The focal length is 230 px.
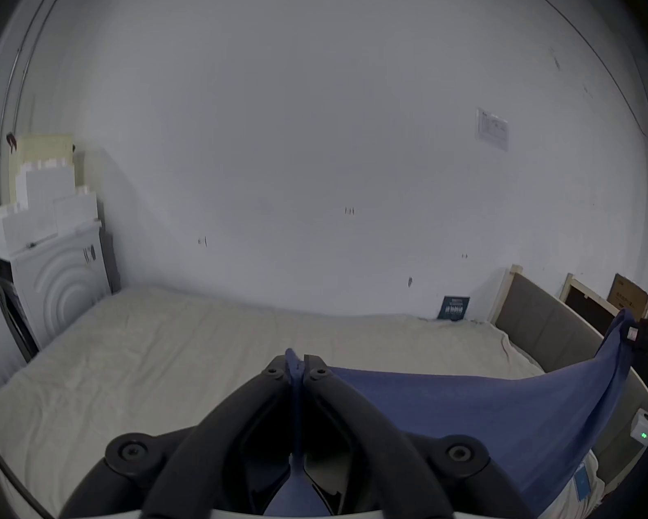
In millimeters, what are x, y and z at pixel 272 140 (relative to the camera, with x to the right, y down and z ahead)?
(-196, -479, 837)

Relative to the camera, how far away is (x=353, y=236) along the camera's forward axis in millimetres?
984

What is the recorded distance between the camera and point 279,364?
9.7 cm

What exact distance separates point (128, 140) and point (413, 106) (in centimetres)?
135.7

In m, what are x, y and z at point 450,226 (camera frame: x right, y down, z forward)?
(0.591, -0.149, 0.980)

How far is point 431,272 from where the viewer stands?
3.450 feet

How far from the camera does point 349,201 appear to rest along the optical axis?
933mm

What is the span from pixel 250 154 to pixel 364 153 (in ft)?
1.52

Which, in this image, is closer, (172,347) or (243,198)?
(172,347)

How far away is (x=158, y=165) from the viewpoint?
0.84 metres

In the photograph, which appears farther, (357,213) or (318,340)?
(357,213)

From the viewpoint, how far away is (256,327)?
0.88 meters

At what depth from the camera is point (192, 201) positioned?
90.8cm

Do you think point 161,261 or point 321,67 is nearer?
point 321,67

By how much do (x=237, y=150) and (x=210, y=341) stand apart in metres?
0.76

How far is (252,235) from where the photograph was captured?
97.0 cm

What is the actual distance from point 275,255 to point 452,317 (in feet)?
3.26

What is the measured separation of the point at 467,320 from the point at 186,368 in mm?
1306

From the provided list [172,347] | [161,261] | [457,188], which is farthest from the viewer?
[161,261]

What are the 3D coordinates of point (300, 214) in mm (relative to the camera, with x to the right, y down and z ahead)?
(-95, -186, 947)

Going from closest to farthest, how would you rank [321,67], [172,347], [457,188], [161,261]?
1. [172,347]
2. [321,67]
3. [457,188]
4. [161,261]

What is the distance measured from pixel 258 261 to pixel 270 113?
0.64 meters

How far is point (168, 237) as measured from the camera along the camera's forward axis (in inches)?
37.78
